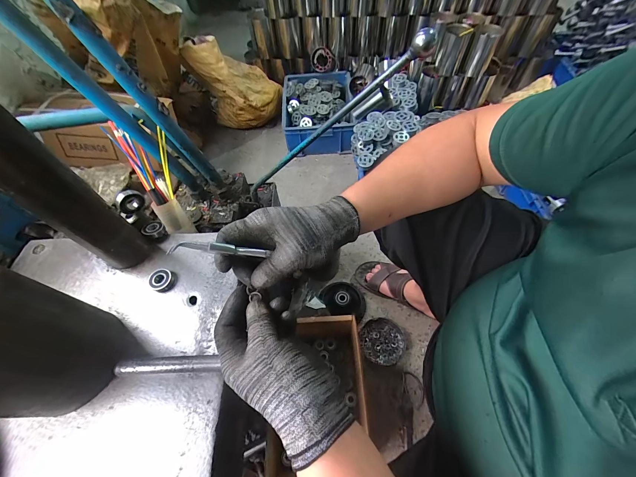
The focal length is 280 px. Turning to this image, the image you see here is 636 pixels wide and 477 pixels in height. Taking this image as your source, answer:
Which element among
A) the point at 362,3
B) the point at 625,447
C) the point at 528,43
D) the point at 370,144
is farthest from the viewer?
the point at 528,43

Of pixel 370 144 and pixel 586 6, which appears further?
pixel 586 6

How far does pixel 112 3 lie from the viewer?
0.696m

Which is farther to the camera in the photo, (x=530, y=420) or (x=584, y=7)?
(x=584, y=7)

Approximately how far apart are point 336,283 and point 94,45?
717 mm

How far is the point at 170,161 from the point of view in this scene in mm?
526

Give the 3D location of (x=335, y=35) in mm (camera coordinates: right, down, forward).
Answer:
(86, -989, 1343)

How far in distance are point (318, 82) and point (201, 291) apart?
3.762 ft

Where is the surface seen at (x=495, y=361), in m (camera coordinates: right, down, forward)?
(0.175, 0.121, 0.271)

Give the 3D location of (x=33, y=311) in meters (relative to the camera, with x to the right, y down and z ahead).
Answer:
(-0.271, 0.070, 0.263)

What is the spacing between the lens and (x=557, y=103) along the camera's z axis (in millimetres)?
260

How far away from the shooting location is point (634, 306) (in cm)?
18.4

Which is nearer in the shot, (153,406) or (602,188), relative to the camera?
(602,188)

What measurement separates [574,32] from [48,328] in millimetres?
2102

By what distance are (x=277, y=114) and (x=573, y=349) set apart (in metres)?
1.321

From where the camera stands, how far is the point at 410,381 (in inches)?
28.86

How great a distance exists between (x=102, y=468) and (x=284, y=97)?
4.175 ft

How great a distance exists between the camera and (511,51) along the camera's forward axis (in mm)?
1317

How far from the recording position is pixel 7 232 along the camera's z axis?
553 mm

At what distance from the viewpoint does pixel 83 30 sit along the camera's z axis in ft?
1.070

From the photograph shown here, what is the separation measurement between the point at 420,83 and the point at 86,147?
1175 millimetres

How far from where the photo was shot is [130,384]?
0.350 m

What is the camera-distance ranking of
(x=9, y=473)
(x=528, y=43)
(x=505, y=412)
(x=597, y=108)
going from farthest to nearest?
(x=528, y=43), (x=9, y=473), (x=505, y=412), (x=597, y=108)
